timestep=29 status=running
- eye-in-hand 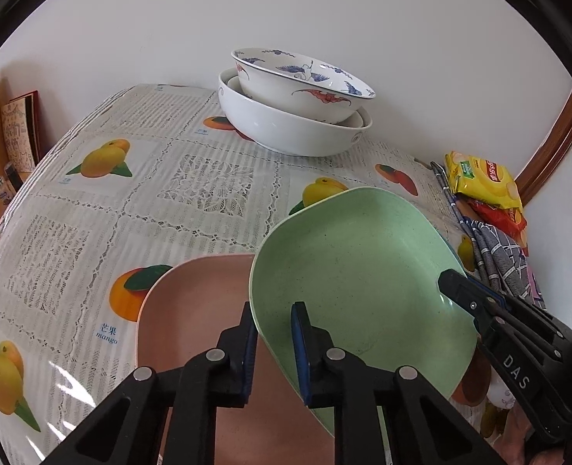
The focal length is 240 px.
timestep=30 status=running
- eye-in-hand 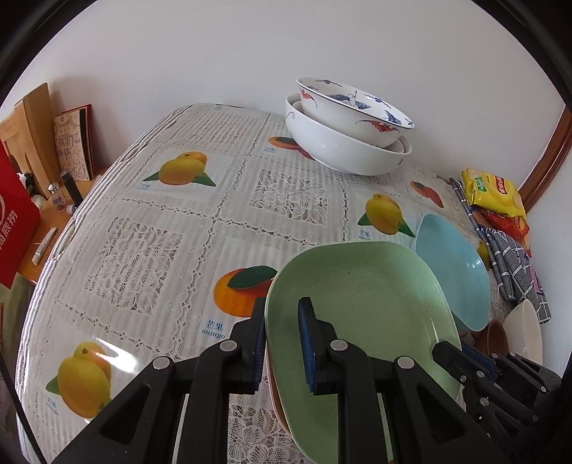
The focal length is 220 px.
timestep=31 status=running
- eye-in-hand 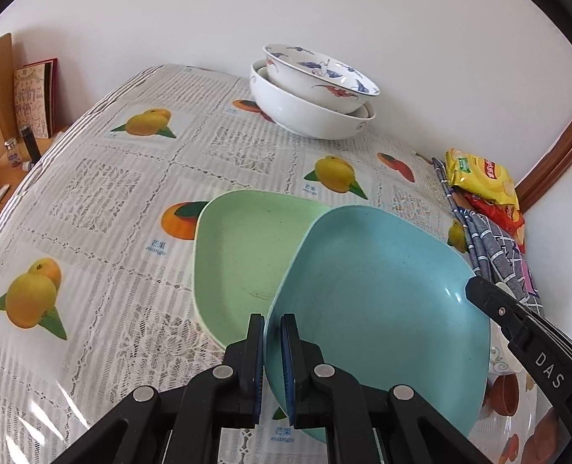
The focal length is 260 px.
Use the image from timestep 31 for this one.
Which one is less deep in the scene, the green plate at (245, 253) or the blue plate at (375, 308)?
Closer: the blue plate
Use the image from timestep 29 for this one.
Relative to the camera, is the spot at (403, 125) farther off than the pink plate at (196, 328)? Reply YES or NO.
YES
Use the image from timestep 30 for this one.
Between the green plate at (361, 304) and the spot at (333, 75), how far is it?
That's roughly 0.382 m.
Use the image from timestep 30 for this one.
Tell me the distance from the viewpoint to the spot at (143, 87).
Looks like 0.301 m.
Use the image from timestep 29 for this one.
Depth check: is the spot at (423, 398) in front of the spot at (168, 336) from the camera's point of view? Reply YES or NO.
YES
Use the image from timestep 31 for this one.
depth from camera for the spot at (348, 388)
Around 0.065 m.
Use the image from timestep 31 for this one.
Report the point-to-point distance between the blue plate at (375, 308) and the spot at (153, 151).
It's about 0.258 m.
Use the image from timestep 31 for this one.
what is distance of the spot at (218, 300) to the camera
I'd estimate 0.160 m.
